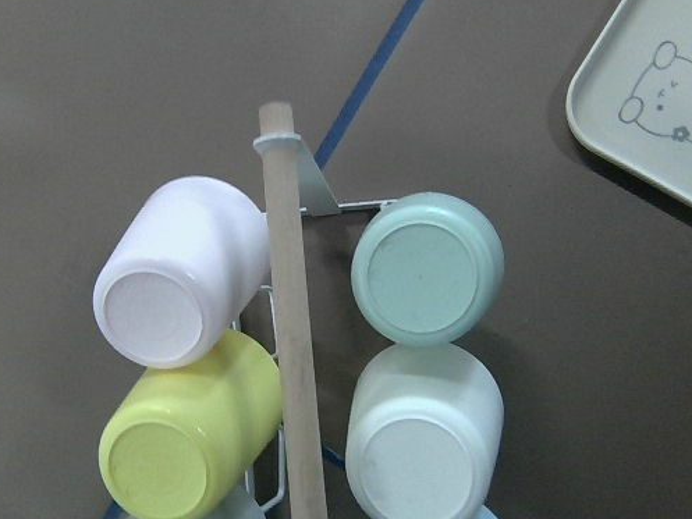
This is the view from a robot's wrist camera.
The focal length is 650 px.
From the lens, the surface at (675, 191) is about 41 cm away.
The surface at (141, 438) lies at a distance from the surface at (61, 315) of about 20 cm.
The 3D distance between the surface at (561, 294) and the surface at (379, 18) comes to 22 cm.
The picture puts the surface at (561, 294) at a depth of 42 cm.
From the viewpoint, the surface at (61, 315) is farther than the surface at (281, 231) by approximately 18 cm.
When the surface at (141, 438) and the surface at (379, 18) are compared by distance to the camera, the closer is the surface at (141, 438).
